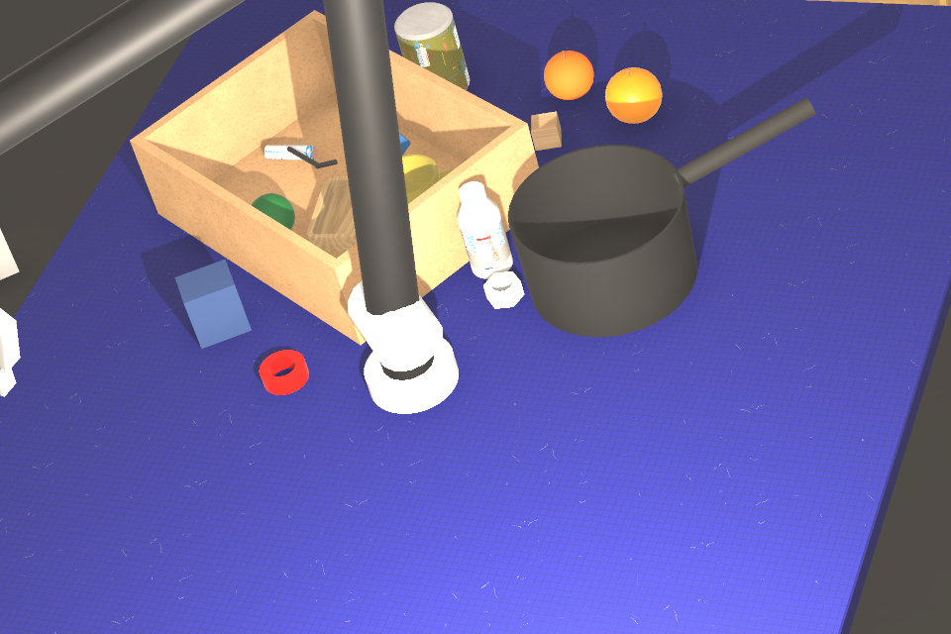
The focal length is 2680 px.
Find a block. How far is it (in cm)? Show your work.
Location: (213, 303)
Edge pixels: (200, 269), (225, 339)
Size in the image = sqrt((225 - 200)^2 + (339 - 269)^2) = 74 px
Actual size: about 8.7 cm
Depth = focal length * actual size / size in the image = 2680 * 8.7 / 74 = 315.1 cm
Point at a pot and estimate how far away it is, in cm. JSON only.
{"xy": [615, 221], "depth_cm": 313.7}
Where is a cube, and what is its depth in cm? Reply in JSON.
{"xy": [546, 131], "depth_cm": 324.6}
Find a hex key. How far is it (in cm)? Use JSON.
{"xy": [310, 159], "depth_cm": 329.5}
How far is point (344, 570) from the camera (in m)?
2.83
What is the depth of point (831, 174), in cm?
312.2
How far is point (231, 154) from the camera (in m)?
3.36
